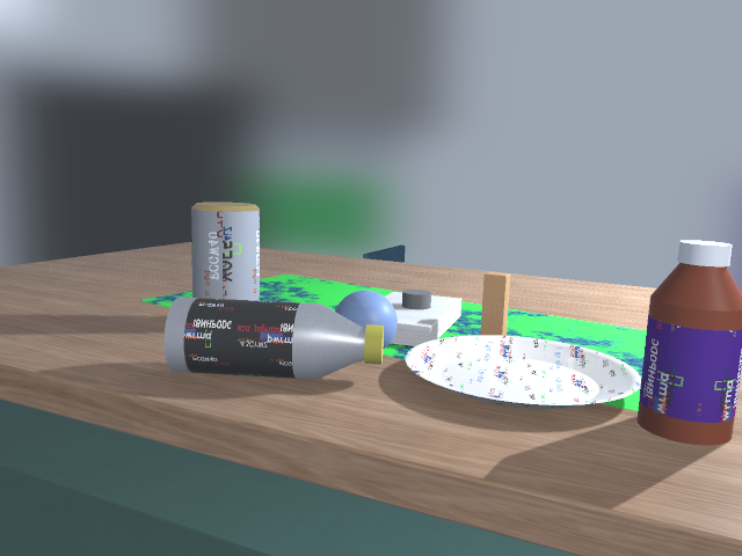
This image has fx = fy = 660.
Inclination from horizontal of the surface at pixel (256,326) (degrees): 56
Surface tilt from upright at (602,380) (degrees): 67
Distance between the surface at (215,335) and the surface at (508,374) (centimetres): 23
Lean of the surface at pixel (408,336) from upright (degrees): 0
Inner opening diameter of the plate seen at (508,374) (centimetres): 17
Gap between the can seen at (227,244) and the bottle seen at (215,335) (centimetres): 9
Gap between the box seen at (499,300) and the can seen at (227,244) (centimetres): 22
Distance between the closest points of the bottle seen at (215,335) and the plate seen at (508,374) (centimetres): 2
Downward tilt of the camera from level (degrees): 10
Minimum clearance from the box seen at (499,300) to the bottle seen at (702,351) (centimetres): 18
